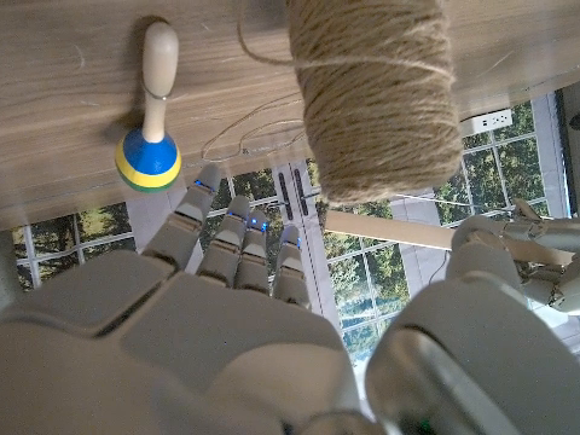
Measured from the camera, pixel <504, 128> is 889 millimeters away.
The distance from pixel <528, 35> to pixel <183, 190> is 699 millimeters.
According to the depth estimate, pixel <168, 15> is 139 millimeters from the camera.
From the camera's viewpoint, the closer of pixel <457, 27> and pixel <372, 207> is pixel <457, 27>.
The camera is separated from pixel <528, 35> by 291 millimeters.
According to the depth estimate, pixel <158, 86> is 162 millimeters from the camera.
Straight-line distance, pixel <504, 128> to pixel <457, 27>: 874 millimeters.
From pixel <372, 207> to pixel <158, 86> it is 727 millimeters.
